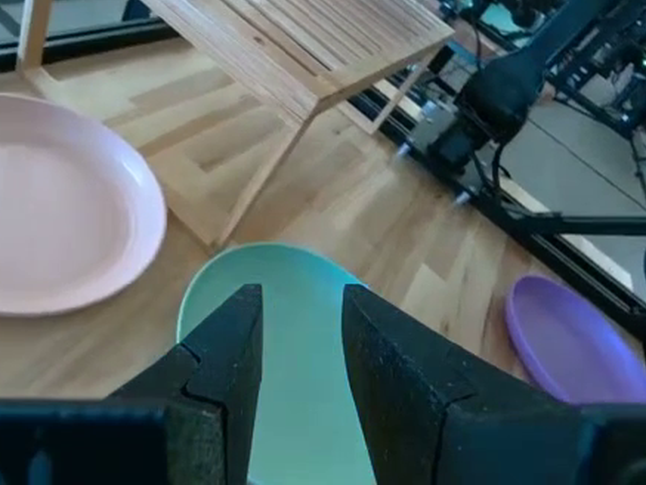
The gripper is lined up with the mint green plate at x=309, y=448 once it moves 20 millimetres to the right and 199 millimetres down.
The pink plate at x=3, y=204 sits 304 millimetres from the gripper's fingertips.
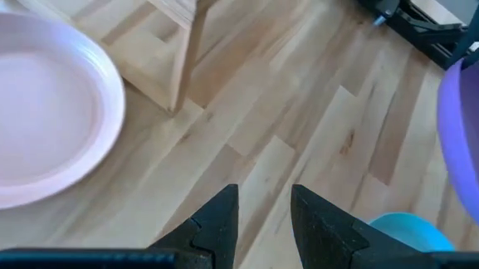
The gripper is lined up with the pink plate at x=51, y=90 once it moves 212 millimetres to the left and 20 millimetres up.
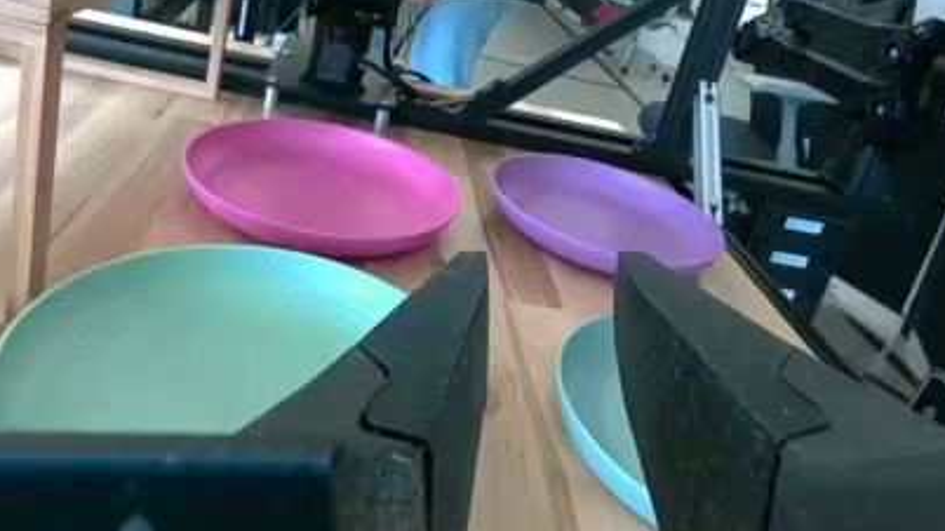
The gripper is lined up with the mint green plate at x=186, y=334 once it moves 162 millimetres to the left and 157 millimetres down.
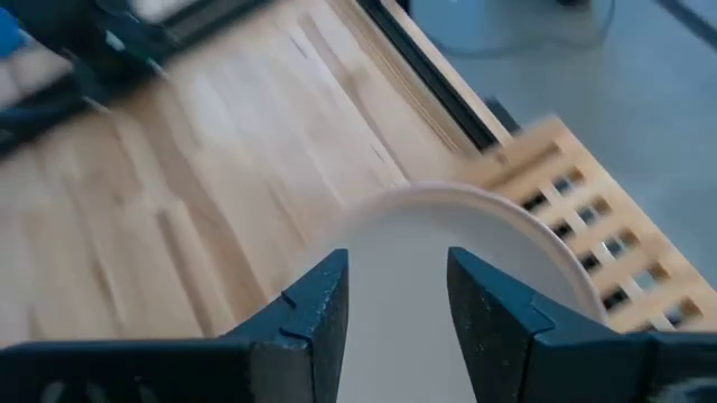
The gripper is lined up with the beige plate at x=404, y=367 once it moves 13 millimetres to the right and 117 millimetres down.
